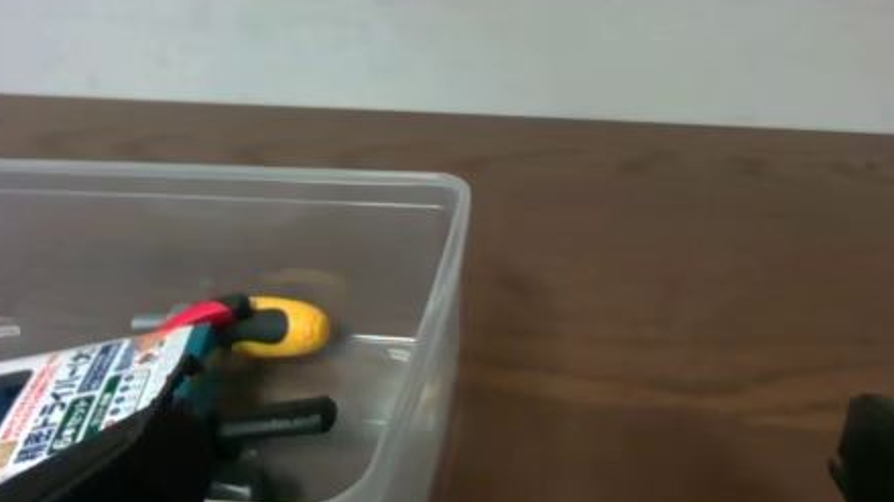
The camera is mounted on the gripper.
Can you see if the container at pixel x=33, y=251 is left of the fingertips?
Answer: yes
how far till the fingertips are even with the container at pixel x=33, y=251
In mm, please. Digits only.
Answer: 236
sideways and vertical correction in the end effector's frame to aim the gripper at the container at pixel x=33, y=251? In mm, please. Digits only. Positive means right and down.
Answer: [-262, 95]
